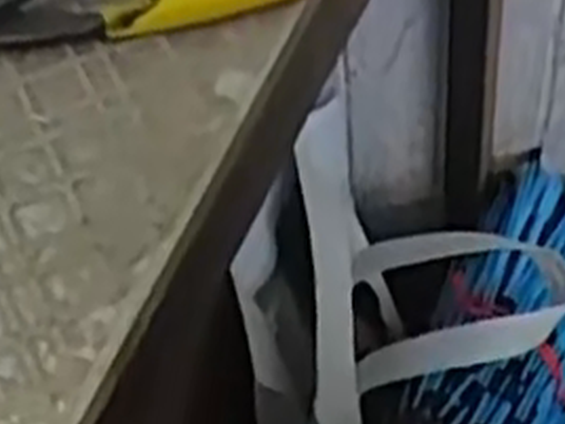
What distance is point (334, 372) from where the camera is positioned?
27.65 inches

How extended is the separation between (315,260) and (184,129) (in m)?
0.405

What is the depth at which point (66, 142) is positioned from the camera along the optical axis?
1.301ft

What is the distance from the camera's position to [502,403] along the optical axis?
0.748 m

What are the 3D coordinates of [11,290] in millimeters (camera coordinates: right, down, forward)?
(-78, 23, 359)

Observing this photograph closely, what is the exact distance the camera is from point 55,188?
1.261ft

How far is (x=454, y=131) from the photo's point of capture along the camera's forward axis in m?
0.936

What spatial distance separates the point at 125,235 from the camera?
36.7cm

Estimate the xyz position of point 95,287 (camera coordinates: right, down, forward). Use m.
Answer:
(-0.053, 0.022, 0.356)

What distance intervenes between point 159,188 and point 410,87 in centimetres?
55.6

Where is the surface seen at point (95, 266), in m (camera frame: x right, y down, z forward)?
(-0.054, 0.016, 0.360)

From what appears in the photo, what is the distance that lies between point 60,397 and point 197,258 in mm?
413

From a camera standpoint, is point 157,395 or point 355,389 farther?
point 157,395

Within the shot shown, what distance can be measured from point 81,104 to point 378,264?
41.2 cm

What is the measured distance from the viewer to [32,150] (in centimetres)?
39.5

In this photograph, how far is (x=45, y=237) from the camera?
37.3 cm

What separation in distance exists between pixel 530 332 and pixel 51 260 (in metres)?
0.408

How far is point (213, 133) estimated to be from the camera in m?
0.388

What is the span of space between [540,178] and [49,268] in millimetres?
586
